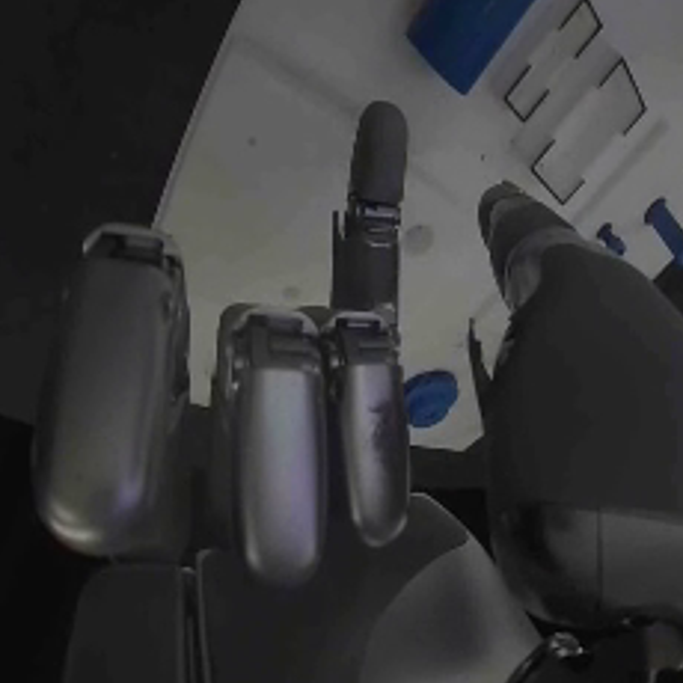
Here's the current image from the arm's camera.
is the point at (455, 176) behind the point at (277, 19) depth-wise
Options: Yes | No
Yes
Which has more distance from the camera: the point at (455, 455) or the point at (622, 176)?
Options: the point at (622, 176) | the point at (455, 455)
the point at (455, 455)
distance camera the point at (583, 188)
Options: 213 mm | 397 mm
213 mm
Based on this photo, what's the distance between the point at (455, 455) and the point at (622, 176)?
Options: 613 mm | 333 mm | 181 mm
333 mm
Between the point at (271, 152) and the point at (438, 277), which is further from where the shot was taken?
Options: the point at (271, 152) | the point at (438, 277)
the point at (438, 277)
